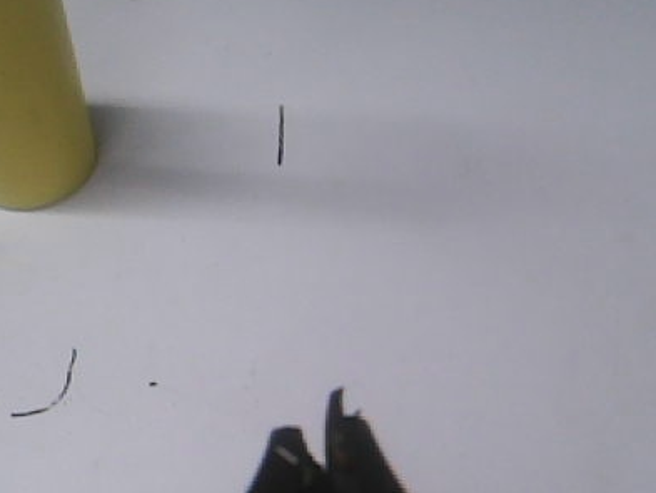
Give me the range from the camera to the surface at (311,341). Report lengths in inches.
Estimated at 14.2 inches.

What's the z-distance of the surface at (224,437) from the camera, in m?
The surface at (224,437) sits about 0.334 metres away.

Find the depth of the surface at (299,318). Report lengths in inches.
Looks like 14.4 inches.

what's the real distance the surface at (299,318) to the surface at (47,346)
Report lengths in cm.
My estimate is 10.8 centimetres.

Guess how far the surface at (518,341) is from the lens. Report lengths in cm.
Approximately 37.0 centimetres.

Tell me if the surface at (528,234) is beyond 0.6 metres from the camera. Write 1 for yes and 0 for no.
0

